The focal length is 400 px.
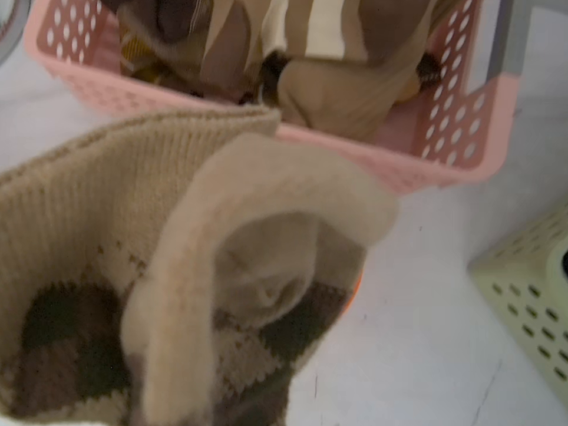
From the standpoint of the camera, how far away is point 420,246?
0.34 m

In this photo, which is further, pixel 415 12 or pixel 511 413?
pixel 511 413

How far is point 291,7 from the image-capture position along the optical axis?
0.904ft

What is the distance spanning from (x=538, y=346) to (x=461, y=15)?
212 millimetres

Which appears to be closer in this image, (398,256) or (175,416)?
(175,416)

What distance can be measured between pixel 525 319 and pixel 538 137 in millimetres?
143

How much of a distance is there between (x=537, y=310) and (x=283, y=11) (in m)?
0.23

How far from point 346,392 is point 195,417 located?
26.8cm

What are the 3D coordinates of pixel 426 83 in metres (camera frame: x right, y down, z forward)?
(0.099, -0.090, 0.334)

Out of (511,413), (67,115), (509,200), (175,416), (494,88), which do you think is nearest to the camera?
(175,416)

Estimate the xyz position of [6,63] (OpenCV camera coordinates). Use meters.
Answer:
(-0.239, -0.123, 0.291)

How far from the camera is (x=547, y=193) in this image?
14.39 inches

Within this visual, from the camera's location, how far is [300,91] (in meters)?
0.27

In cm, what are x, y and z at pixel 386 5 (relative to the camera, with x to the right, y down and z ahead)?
(6.1, -12.6, 28.4)

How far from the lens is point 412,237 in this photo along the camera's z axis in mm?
338

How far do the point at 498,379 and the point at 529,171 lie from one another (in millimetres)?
146

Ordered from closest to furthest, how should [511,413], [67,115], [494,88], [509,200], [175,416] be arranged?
[175,416] < [494,88] < [67,115] < [511,413] < [509,200]

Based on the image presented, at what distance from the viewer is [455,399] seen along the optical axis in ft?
1.06

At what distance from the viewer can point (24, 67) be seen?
0.965ft

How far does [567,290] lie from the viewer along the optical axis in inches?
10.06

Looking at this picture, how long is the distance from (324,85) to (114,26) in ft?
0.61

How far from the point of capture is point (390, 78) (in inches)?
11.89

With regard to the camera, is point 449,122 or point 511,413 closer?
point 449,122
